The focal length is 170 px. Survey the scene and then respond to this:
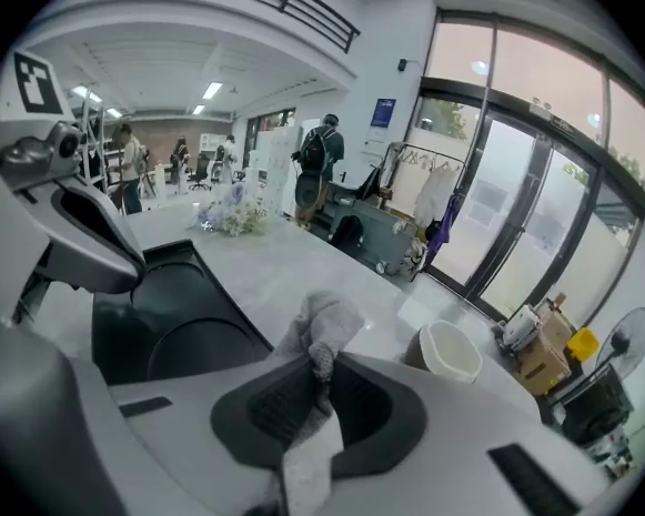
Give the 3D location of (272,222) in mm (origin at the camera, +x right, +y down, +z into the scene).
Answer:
(-160, -115, 526)

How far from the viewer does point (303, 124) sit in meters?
2.50

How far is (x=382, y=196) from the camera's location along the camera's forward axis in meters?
2.18

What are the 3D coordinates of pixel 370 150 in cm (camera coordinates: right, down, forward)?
(67.8, -155.1, 215.4)

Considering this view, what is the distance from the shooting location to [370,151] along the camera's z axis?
2.16 m

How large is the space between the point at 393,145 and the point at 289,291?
7.964ft

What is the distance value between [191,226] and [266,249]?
9.10 inches

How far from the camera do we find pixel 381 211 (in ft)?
6.20

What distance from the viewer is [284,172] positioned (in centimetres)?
297.8

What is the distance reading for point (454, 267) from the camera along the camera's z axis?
1968 millimetres

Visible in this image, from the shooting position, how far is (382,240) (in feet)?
6.38

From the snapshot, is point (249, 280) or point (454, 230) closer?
point (249, 280)

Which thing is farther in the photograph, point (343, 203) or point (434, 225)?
point (343, 203)

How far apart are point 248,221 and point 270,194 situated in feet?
11.23

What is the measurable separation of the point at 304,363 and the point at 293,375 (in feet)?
0.03

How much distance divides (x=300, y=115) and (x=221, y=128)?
123.80 inches

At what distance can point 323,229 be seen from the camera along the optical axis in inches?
102.70

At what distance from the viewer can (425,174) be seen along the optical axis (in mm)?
1885

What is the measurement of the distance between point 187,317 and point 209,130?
639.1 centimetres

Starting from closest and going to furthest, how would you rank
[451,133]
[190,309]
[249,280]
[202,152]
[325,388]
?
[325,388] → [190,309] → [249,280] → [451,133] → [202,152]

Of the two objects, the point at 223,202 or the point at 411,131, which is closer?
the point at 223,202

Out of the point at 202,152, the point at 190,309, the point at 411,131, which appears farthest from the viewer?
the point at 202,152

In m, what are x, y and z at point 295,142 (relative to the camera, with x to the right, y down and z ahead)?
(-0.461, -2.022, 2.621)
